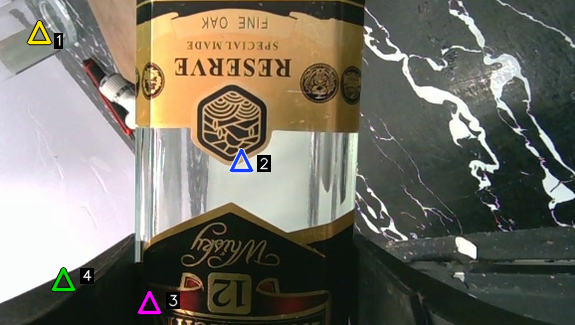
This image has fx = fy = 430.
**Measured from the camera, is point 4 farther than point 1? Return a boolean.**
False

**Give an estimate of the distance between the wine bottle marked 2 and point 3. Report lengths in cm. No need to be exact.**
5

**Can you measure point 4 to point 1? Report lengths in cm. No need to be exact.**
71

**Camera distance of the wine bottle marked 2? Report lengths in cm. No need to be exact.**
11

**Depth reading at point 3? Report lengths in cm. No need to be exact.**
11

